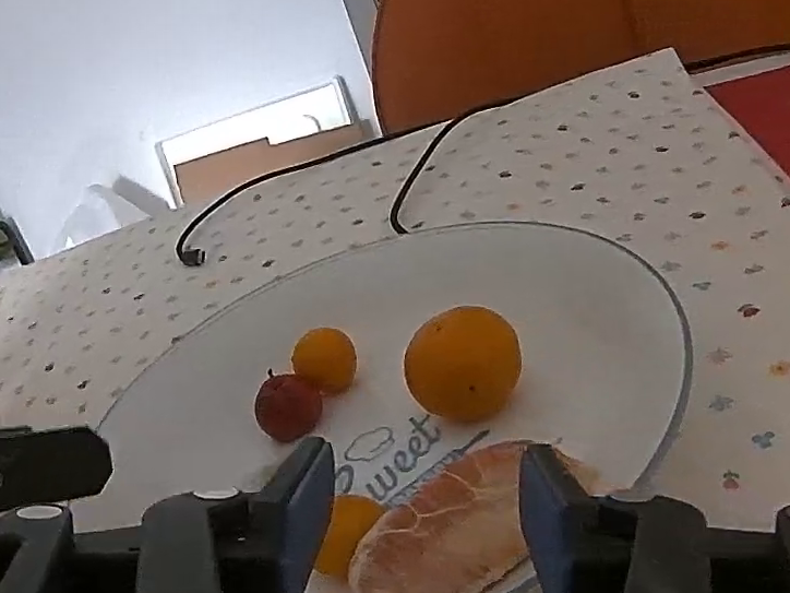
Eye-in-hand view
Quick one: the red fruit at pixel column 287, row 407 wider than 0.01 m? Reply YES or NO.
YES

Does the small orange fruit at pixel column 323, row 358 appear to the left or to the right of the white plate at pixel column 602, row 328 in the frame?
left

So in this shot, is the white plate at pixel column 602, row 328 right or left of the red fruit at pixel column 287, row 407?
right

